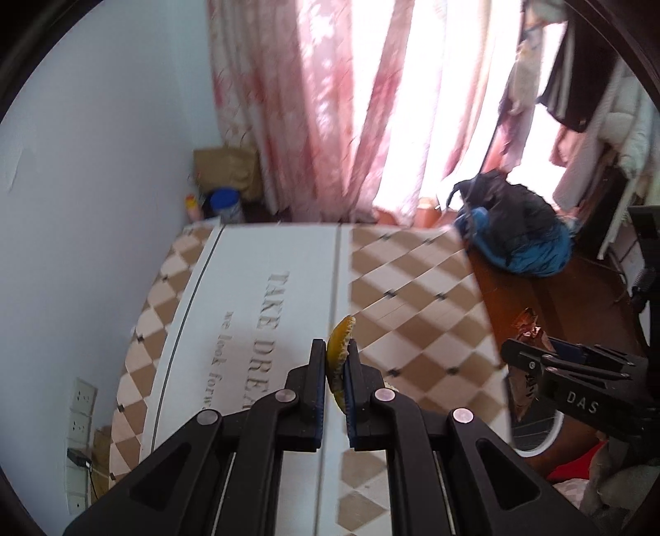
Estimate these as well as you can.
Question: depth of pixel (x=166, y=402)
Answer: That's 26.2 centimetres.

Question: i need the depth for pixel (x=164, y=372)
Answer: 28.7 centimetres or so.

Question: depth from camera for pixel (x=384, y=263)
Answer: Depth: 40.8 centimetres.

Question: Answer this for the image: pixel (x=438, y=142) closer to the camera than pixel (x=496, y=388)? Reply YES or NO.
Answer: NO

